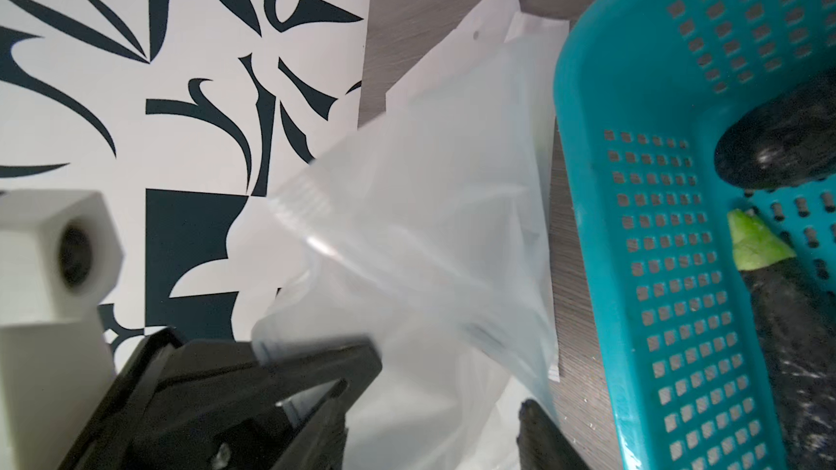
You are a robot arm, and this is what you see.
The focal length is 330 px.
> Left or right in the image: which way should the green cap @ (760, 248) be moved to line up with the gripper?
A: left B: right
A
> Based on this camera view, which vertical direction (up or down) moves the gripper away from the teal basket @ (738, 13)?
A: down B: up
A
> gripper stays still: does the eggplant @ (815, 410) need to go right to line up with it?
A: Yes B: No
B
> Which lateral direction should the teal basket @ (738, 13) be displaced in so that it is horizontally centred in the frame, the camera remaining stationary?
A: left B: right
A
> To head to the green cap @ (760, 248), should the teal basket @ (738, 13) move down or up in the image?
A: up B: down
B
